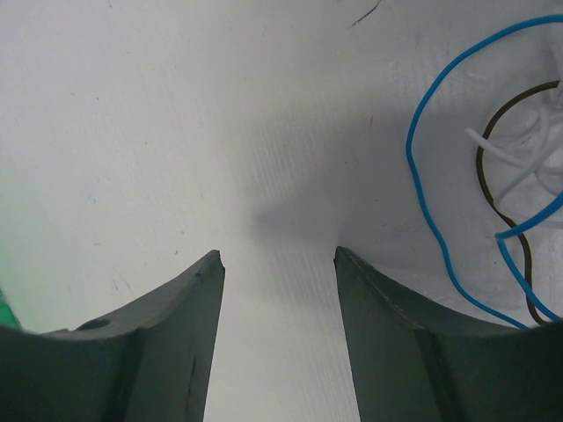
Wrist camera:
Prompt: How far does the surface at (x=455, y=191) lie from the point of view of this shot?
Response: Roughly 0.120 m from the viewpoint.

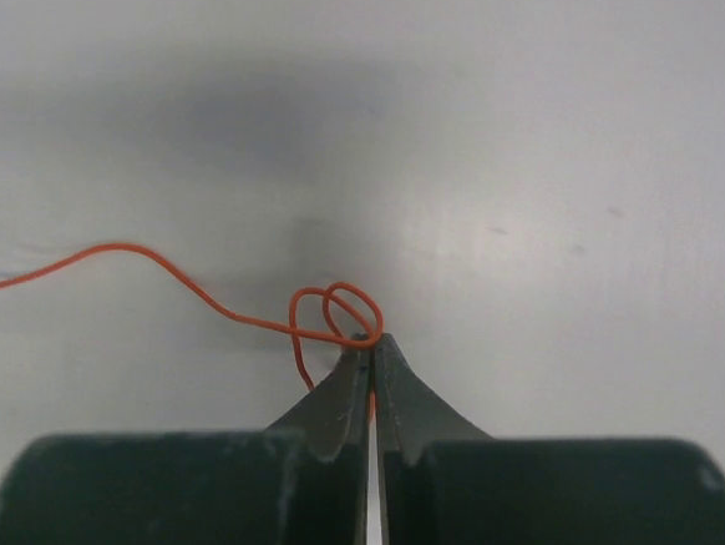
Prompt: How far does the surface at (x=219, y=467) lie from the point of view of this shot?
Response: Roughly 0.032 m from the viewpoint.

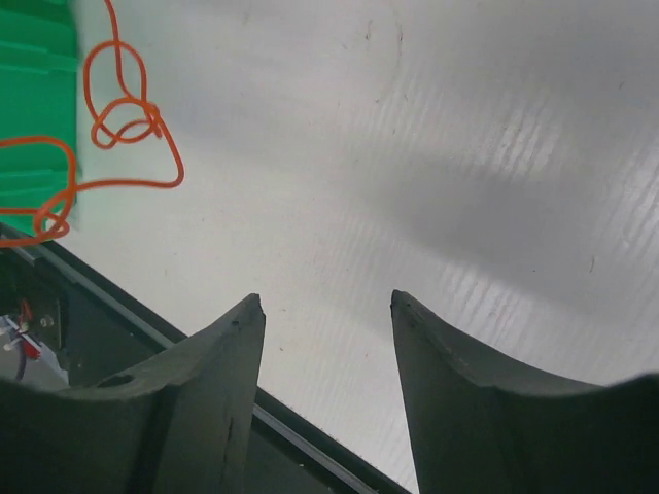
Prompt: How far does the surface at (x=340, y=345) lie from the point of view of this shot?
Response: Roughly 0.237 m from the viewpoint.

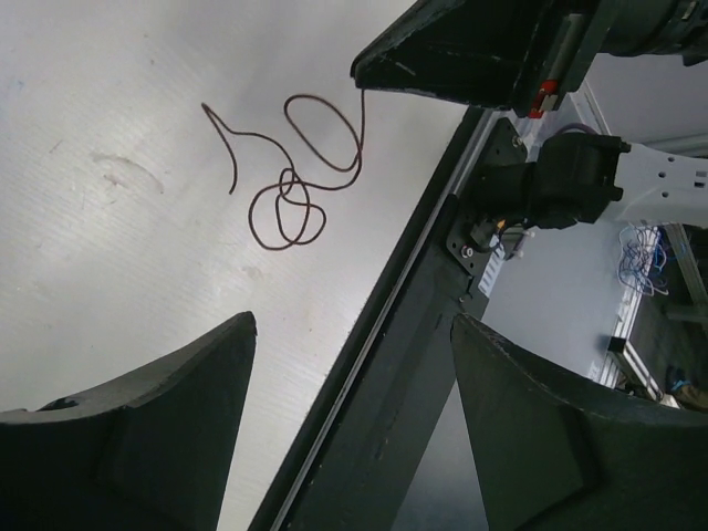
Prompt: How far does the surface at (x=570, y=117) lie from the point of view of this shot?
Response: Roughly 0.655 m from the viewpoint.

